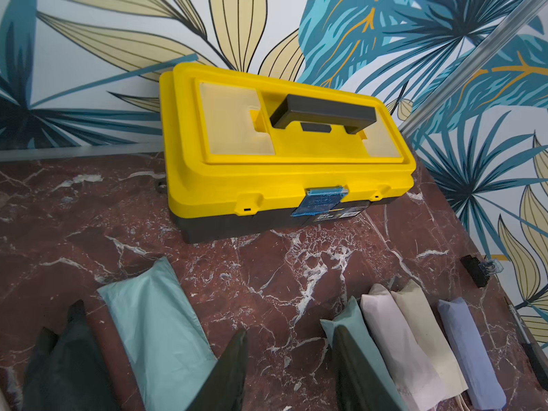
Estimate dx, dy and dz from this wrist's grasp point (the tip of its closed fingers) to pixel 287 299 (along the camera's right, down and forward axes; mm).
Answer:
(16, 92, 275)

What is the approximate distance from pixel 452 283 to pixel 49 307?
2.352 ft

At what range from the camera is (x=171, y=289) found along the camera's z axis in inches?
12.21

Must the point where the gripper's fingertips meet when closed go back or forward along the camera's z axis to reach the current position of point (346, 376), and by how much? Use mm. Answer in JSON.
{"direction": "back", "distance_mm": 22}

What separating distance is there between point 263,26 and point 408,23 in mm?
296

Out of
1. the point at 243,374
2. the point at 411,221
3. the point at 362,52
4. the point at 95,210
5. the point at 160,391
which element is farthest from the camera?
the point at 411,221

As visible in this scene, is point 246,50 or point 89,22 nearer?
point 89,22

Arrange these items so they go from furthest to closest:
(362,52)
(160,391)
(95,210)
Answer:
(362,52), (95,210), (160,391)

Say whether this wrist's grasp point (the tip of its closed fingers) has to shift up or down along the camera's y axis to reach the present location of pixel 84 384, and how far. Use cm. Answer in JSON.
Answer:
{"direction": "down", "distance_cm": 11.0}

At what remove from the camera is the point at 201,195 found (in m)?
0.23

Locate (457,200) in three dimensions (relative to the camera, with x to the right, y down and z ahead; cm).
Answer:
(56.6, -1.3, 66.7)

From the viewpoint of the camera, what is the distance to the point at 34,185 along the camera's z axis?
0.33 metres

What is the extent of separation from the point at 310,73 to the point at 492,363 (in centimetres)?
67.2

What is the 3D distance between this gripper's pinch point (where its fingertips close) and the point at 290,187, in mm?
182

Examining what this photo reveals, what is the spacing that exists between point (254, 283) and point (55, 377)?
221 mm

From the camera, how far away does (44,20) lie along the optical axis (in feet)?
0.84

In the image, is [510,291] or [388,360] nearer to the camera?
[388,360]

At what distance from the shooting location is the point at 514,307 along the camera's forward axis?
0.57m

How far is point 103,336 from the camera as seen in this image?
0.29m

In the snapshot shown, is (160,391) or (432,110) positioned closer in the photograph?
(160,391)

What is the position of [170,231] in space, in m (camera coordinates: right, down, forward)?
(-0.155, 0.037, 0.360)

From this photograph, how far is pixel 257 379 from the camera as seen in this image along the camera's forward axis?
0.31 meters

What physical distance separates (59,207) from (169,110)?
212 mm

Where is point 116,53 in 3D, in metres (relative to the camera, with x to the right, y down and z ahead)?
(-0.195, -0.178, 0.302)

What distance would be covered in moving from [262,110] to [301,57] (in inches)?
7.72

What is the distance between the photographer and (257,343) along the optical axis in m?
0.33

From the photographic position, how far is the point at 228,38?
1.099ft
